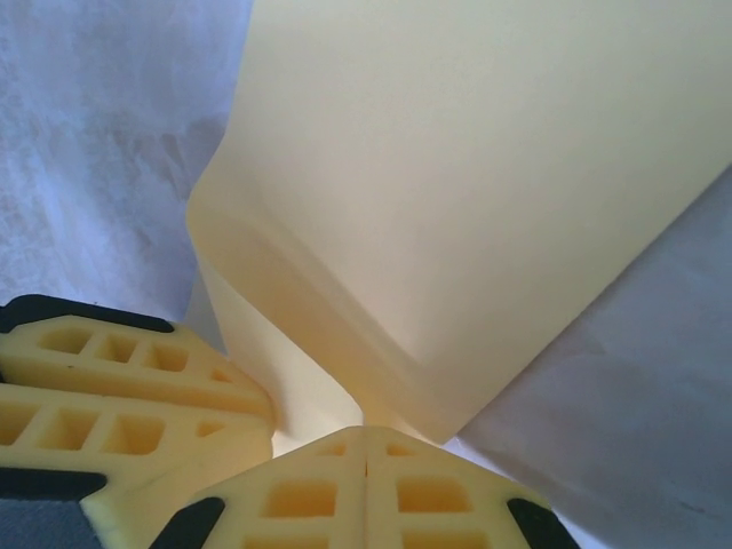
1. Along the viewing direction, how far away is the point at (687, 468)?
6.7 centimetres
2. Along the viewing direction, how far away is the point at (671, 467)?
6.9 centimetres
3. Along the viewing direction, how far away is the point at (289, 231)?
11.2 centimetres
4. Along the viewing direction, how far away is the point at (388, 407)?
10.4 centimetres
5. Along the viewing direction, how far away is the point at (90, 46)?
15.5 centimetres
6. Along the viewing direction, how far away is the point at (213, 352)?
12.2 centimetres
